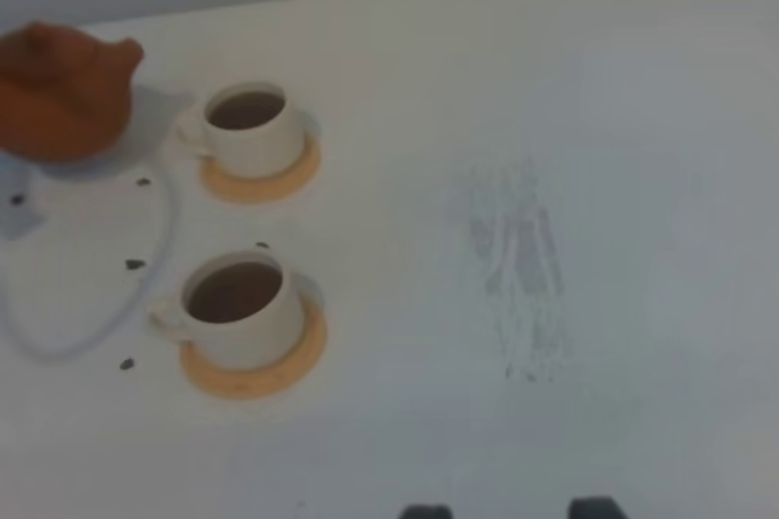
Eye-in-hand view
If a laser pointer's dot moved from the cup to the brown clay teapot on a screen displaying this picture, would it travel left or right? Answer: left
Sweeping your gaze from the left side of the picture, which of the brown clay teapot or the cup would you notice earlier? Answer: the brown clay teapot
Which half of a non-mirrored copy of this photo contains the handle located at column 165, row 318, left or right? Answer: left
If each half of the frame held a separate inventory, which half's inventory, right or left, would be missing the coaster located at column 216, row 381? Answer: right
